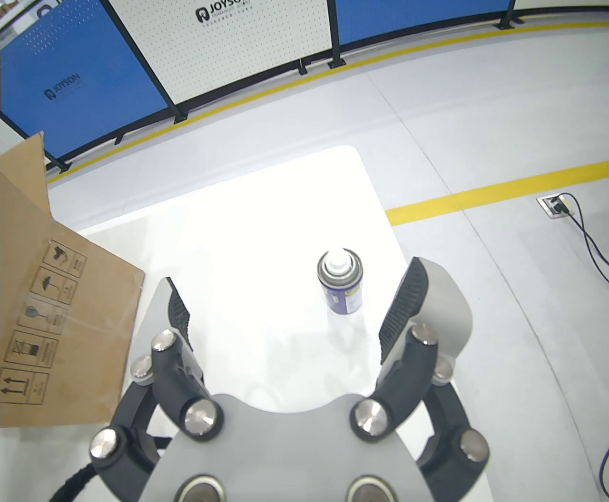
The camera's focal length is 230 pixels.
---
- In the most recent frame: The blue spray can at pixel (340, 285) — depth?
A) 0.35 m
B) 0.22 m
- B)
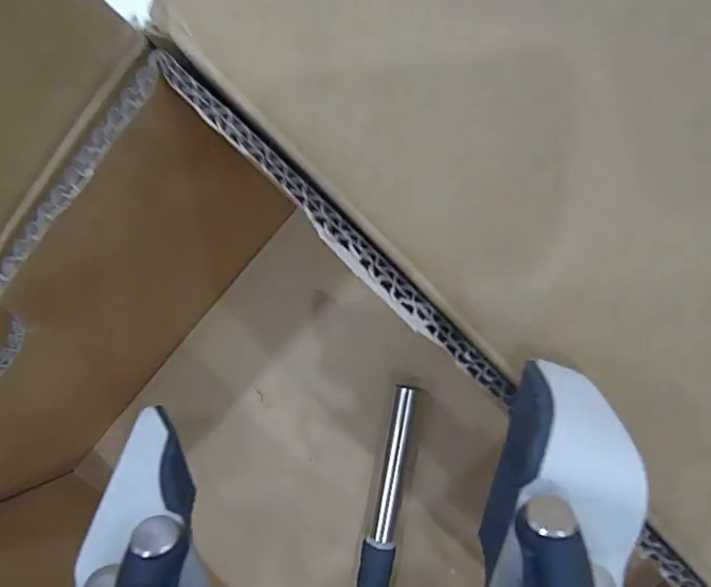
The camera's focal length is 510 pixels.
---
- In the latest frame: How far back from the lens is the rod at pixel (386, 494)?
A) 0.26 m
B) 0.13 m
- A)
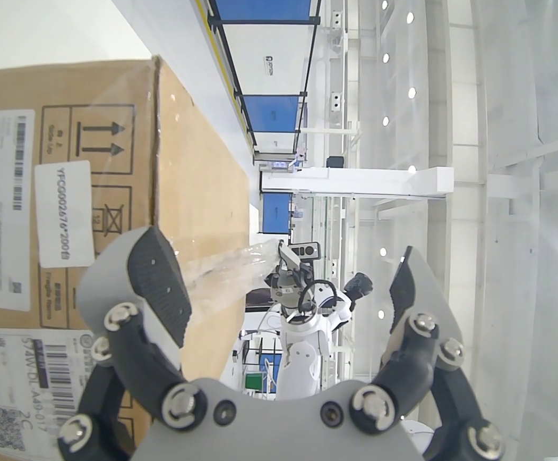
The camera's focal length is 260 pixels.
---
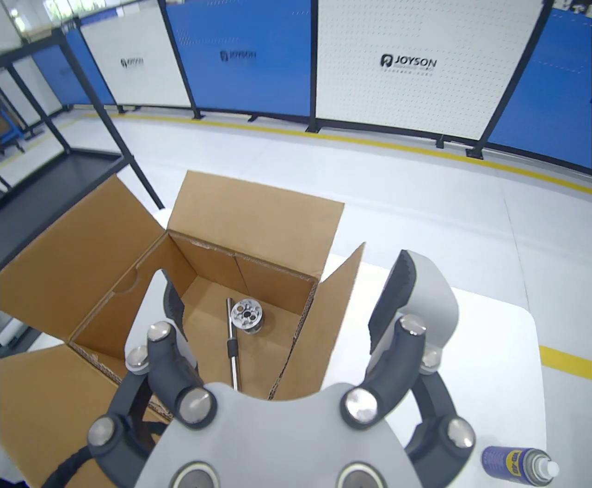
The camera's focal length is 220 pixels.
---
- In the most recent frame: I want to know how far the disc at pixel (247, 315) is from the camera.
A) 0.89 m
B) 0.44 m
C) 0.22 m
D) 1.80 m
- B)
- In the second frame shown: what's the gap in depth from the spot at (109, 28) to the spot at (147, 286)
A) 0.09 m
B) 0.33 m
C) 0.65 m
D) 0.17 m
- A)
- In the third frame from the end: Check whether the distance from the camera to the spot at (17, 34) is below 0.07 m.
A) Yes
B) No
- B)
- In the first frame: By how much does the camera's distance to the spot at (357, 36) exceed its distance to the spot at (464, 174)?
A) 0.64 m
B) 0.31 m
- A)
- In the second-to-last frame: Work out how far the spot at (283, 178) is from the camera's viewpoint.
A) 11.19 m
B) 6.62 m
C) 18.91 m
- B)
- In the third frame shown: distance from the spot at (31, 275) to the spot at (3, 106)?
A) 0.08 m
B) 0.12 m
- A)
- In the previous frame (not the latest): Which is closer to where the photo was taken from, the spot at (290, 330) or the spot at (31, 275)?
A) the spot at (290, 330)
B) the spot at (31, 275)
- B)
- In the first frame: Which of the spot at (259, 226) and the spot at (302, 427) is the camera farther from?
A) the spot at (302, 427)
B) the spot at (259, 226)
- B)
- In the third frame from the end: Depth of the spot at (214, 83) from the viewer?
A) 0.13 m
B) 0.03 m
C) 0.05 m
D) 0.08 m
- A)
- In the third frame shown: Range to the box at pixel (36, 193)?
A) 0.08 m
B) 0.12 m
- B)
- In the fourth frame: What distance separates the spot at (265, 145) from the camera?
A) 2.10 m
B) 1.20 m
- A)
